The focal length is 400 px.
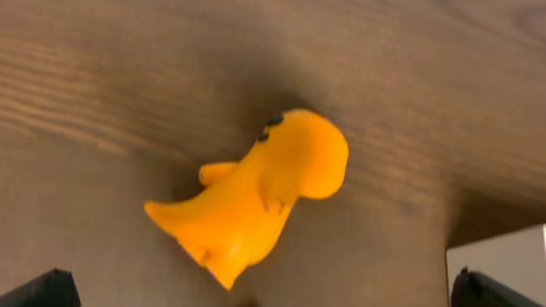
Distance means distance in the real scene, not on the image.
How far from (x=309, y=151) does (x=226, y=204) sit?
6.8 centimetres

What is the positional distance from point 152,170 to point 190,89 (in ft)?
0.259

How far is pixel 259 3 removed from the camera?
1.279 ft

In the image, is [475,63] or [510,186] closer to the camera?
[510,186]

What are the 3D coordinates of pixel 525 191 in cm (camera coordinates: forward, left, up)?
(36.4, -22.6, -3.4)

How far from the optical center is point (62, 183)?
0.294 m

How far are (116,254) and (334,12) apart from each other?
0.982 feet

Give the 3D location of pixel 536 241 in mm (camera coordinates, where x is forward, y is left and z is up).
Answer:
(237, -154, -51)

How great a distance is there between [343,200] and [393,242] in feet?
0.169

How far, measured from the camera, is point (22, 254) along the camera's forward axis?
271mm

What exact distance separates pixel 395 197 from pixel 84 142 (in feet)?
0.838

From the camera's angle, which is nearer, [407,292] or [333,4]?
[407,292]

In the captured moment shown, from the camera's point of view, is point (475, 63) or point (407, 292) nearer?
point (407, 292)

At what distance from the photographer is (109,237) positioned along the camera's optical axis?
286 millimetres

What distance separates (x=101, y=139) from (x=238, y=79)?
125 millimetres

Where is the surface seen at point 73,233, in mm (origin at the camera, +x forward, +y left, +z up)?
(283, 144, -58)

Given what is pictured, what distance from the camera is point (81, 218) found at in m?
0.288

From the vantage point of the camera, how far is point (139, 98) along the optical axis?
0.330 metres

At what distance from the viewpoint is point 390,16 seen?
0.413m

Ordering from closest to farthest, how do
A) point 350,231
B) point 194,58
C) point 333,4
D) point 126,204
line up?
1. point 126,204
2. point 350,231
3. point 194,58
4. point 333,4

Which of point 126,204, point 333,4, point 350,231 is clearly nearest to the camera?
point 126,204

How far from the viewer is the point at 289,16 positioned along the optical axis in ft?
1.278

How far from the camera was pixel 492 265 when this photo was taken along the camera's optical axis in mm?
270
